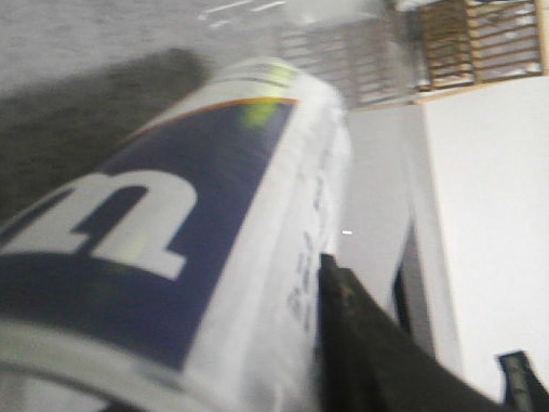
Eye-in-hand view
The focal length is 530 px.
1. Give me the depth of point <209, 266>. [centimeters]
About 8.7 cm
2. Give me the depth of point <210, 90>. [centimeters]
About 15.4 cm
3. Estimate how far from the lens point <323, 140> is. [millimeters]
About 157 mm
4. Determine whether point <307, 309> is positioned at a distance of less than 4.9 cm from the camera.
No
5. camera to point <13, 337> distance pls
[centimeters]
About 7.2 cm
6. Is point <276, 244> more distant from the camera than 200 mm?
No
